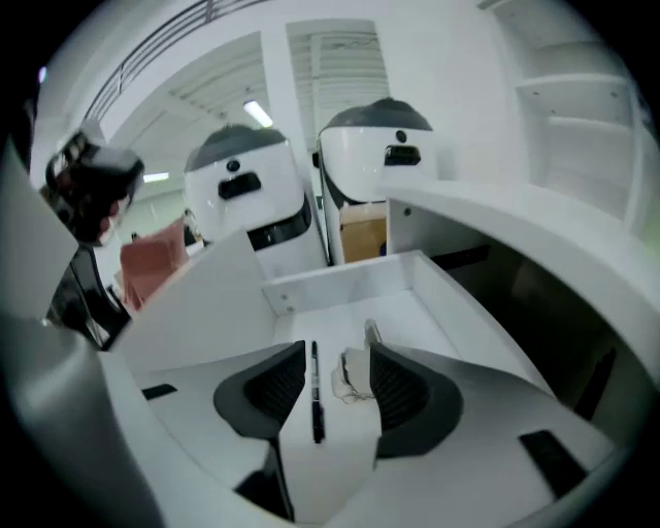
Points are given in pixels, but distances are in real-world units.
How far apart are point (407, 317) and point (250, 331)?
25.6 centimetres

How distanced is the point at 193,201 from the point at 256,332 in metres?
0.62

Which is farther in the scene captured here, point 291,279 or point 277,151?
point 277,151

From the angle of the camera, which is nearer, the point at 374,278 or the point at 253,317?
the point at 253,317

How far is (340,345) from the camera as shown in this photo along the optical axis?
229 millimetres

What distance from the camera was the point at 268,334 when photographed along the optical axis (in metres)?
0.25

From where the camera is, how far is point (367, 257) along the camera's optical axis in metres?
0.42

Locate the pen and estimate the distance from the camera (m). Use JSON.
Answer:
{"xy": [316, 397], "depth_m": 0.170}

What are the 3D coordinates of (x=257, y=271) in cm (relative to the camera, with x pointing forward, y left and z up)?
(26.2, 13.1, -0.6)

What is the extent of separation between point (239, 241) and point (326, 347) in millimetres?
218

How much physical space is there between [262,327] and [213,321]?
10.2 cm

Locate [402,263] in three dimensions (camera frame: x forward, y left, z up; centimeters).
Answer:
(26.9, -13.2, 0.9)

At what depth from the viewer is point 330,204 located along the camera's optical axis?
2.455ft

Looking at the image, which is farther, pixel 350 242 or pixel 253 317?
pixel 350 242

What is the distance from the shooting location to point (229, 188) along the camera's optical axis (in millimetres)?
501

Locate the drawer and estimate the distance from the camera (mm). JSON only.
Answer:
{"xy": [339, 275], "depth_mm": 271}

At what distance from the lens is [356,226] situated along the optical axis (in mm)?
374

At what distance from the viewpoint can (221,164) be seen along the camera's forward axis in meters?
0.45

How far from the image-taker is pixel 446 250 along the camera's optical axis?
0.29m
